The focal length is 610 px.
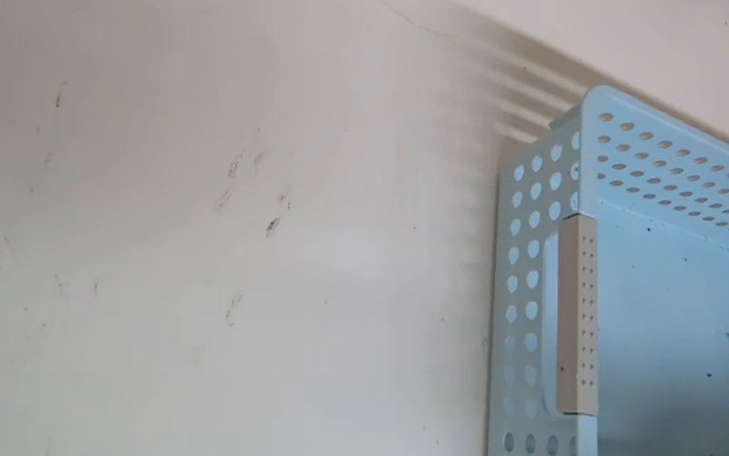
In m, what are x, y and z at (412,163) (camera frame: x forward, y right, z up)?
(0.327, 0.027, 0.032)

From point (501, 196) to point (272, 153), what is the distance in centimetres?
13.0

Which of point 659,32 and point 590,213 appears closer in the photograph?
point 590,213

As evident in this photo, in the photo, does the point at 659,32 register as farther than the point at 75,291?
Yes

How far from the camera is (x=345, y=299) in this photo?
0.293m

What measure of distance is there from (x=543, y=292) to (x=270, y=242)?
0.426ft

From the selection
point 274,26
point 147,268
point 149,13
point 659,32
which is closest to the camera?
point 147,268

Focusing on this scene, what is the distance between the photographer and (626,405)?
1.160 ft

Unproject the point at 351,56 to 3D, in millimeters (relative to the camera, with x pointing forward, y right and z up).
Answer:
(327, -5, 84)

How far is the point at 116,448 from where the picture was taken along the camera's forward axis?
0.240 meters

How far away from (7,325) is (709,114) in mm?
479

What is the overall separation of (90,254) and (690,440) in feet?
1.174

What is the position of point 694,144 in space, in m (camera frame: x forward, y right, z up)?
(0.318, 0.181, 0.042)

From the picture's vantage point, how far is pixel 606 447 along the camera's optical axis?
0.340 m

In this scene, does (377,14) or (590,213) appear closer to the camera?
(590,213)

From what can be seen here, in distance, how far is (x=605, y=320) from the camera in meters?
0.362

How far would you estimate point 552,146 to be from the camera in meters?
0.301

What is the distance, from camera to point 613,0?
439mm

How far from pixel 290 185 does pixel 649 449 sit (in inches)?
10.24

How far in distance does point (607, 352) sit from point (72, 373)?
282 millimetres

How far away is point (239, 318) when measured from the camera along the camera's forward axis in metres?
0.270

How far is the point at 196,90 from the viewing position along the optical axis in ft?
0.936

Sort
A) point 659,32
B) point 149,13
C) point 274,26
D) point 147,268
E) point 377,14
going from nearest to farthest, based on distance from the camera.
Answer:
point 147,268, point 149,13, point 274,26, point 377,14, point 659,32
